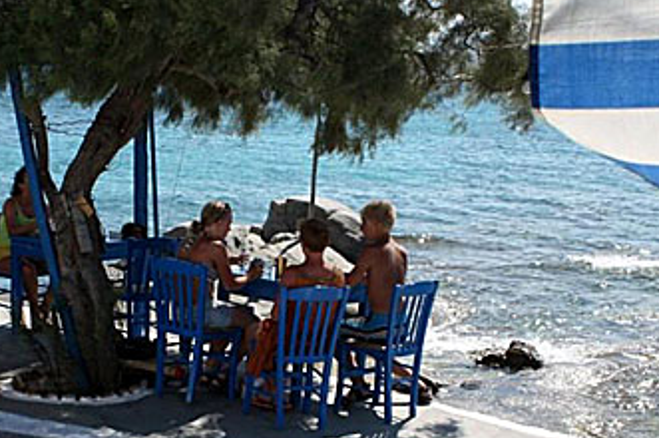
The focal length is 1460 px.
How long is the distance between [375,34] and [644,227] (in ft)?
86.2

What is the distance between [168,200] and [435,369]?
31.4 m

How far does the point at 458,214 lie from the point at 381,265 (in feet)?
95.3

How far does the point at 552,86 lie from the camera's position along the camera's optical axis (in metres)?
1.94

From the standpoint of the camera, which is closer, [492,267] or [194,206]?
[492,267]

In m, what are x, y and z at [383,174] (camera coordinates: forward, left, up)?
(54.78, -2.02, 1.68)

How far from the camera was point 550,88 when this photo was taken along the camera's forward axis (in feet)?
6.37

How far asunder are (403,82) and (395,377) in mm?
2310

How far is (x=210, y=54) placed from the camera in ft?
26.8

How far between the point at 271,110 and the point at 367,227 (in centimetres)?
141

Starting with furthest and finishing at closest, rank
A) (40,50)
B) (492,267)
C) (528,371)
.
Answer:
(492,267) → (528,371) → (40,50)

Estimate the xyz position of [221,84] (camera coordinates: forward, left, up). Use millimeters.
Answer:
(9546, 705, 881)

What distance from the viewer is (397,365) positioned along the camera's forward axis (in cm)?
982

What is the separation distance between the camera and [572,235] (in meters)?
32.2

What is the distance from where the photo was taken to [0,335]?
1121 cm

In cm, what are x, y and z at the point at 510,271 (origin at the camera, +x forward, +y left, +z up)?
(2543, -315, -92)

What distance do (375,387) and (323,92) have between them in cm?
212

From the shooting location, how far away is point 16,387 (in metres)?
9.40

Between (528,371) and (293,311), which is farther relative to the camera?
(528,371)

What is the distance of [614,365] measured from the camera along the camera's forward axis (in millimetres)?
16195

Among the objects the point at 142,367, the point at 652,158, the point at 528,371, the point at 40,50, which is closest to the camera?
the point at 652,158

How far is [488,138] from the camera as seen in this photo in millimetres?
72320

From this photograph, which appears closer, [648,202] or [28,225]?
[28,225]
